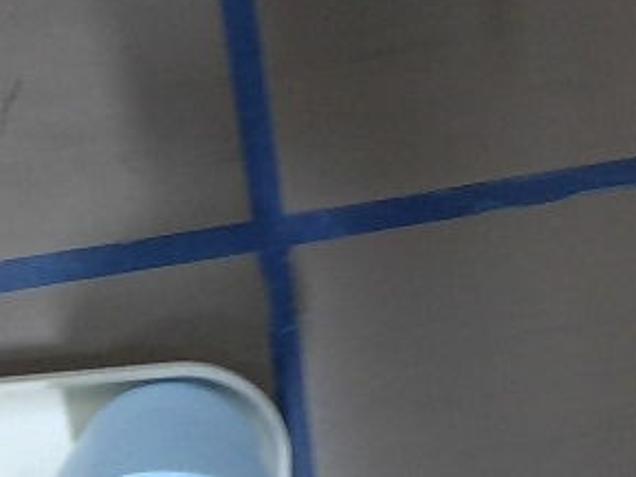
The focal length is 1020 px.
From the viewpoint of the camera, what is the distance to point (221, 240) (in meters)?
0.316

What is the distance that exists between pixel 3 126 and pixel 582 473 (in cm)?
22.4

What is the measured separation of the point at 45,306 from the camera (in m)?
0.314

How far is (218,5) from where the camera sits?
0.972 ft

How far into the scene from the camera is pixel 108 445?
0.276 metres

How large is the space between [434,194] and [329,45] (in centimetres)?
5.7

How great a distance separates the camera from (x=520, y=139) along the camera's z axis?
318mm

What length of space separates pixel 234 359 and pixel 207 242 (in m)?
0.040

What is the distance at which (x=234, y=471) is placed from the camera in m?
0.259

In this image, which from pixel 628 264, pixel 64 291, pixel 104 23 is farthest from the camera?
pixel 628 264

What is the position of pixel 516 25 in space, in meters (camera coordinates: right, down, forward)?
(0.060, -0.065, 0.308)

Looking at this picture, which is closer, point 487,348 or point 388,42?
point 388,42

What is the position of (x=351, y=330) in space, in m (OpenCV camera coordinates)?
(0.011, 0.030, 0.329)

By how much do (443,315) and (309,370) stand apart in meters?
0.047

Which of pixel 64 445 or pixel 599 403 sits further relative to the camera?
pixel 599 403

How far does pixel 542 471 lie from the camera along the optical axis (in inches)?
13.85

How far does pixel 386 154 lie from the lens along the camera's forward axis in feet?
1.032

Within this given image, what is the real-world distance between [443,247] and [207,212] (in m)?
0.075

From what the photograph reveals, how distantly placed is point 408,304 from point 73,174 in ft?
0.367

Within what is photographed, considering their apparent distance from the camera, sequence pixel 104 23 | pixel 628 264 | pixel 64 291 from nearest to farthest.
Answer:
pixel 104 23 < pixel 64 291 < pixel 628 264

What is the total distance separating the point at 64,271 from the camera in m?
0.312

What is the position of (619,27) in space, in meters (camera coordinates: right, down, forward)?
(0.092, -0.065, 0.312)

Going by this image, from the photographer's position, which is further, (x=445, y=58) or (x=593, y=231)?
(x=593, y=231)
